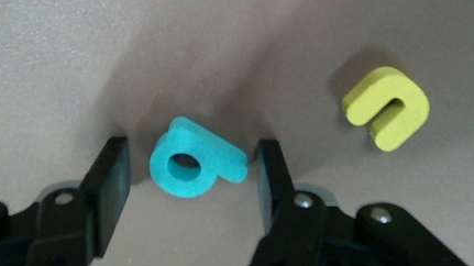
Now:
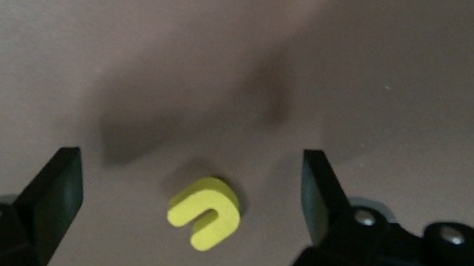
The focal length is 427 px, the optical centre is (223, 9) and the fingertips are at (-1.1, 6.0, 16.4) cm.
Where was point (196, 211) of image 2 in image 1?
[378, 103]
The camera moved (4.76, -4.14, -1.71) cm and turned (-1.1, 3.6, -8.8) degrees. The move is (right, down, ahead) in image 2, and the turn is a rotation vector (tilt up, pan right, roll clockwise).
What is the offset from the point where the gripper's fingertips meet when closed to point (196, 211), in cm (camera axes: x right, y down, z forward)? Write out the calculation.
In image 1: (378, 103)
Lens distortion: small
Without the rotation = (378, 103) rotated by (1.1, -3.6, 8.8) degrees = (333, 113)
Disparity in x = 333 - 196 = 137 px
Pixels from centre = 333 - 223 = 110 px
Depth = (focal length * move right - pixels from centre * move ahead) / disparity = (427 * 4.76 - 110 * (-1.71)) / 137 = (2032.52 - (-188.1)) / 137 = 2220.62 / 137 = 16.2 cm
Right of the camera = (x - centre x) * depth / focal length = (196 - 223) * 16.2 / 427 = -1.0 cm
Down from the camera = (y - centre y) * depth / focal length = (211 - 9) * 16.2 / 427 = 7.7 cm
Offset = (right, down, depth) - fingertips = (-1.0, 7.7, 16.2) - (-1.1, 6.0, 16.4) = (0.1, 1.7, -0.2) cm
Would closing now pinch that exact spot? maybe
